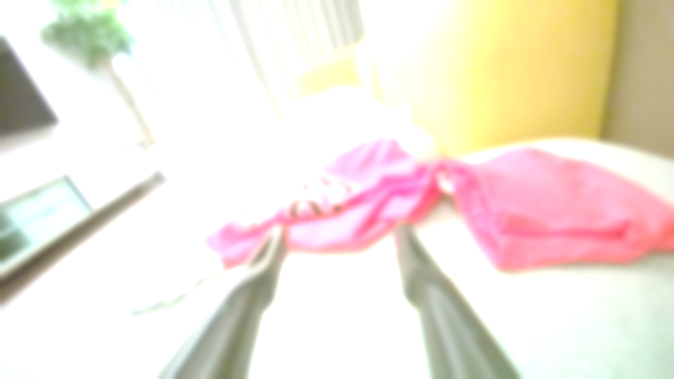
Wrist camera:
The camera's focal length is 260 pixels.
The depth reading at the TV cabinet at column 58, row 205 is 6 ft.
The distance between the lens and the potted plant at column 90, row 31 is 8 ft.
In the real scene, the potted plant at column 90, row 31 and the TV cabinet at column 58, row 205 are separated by 6 ft, point to point.
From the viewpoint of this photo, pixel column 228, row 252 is 1 ft away.
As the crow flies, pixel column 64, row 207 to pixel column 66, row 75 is 5 ft.
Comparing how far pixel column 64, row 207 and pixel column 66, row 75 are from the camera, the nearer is pixel column 64, row 207.
